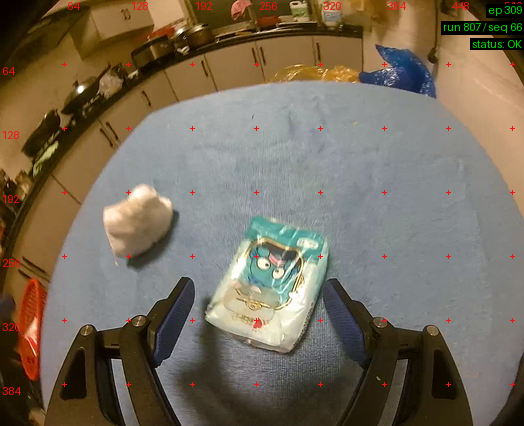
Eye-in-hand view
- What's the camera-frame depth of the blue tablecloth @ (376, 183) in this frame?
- 158 mm
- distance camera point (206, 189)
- 192 mm
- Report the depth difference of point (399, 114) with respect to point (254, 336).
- 111 mm
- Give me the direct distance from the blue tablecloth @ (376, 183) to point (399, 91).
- 313 mm
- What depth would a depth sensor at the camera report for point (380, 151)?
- 179 mm
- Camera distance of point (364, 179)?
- 163 mm
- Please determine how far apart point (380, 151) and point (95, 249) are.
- 345 mm
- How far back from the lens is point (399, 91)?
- 262 mm
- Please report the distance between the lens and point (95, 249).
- 181 mm
